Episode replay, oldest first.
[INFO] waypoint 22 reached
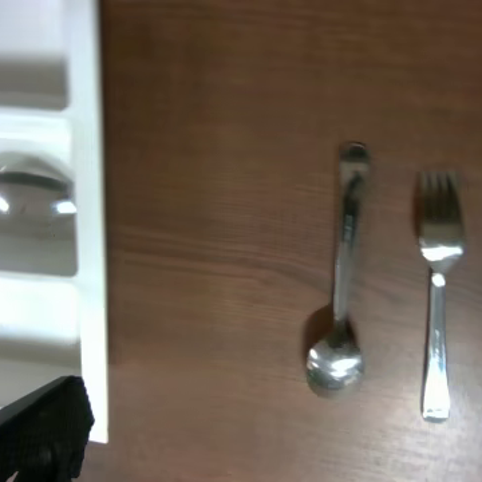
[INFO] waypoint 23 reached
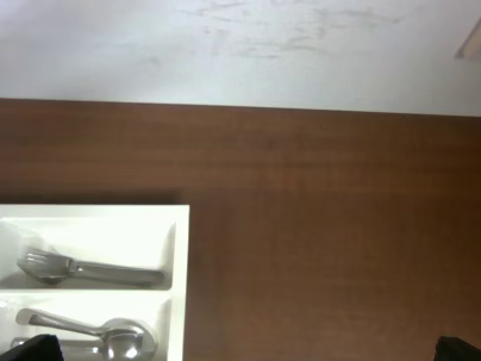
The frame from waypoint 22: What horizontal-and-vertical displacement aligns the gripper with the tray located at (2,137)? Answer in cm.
20.6 cm left and 1.1 cm up.
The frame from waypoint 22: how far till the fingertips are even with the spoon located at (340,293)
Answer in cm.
19.8 cm.
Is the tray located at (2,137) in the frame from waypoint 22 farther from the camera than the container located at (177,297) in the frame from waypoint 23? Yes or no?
No.
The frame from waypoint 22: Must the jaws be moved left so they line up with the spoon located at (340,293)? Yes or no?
No.
